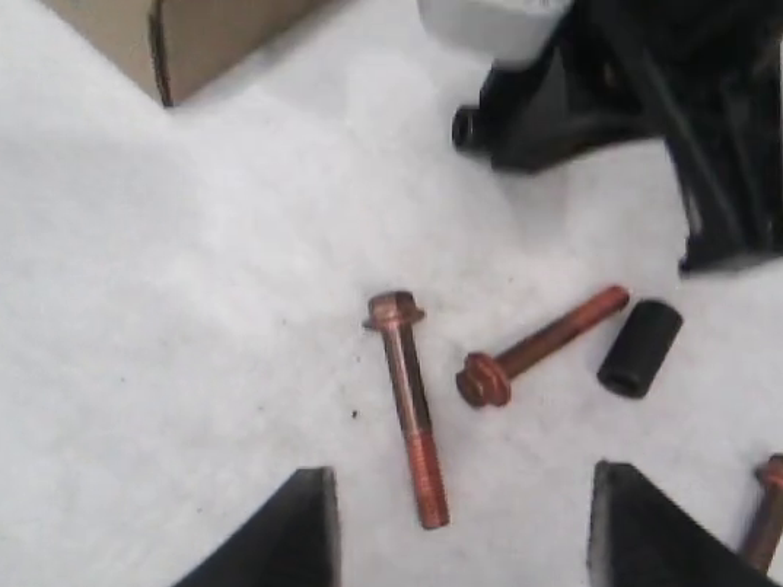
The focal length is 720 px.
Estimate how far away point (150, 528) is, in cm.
18.6
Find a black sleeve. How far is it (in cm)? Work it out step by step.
Location: (639, 345)
Endpoints: (616, 394), (663, 304)
Size in pixels = sqrt((663 - 616)**2 + (394 - 304)**2) = 102 px
True size ~ 3.3 cm
Depth = focal length * true size / size in pixels = 720 * 3.3 / 102 = 23.3 cm
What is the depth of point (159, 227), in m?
0.207
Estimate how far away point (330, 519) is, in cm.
11.2
